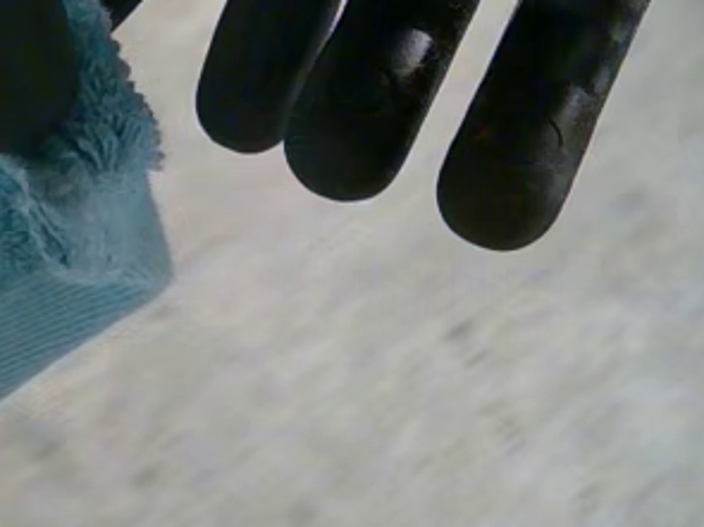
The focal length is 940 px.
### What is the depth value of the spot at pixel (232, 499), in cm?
61.2 centimetres

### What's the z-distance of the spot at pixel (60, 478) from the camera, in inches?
22.4 inches

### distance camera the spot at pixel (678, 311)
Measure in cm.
83.2 centimetres

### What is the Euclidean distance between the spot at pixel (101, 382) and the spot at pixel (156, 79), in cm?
24.0 centimetres

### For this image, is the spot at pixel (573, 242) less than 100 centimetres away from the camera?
yes

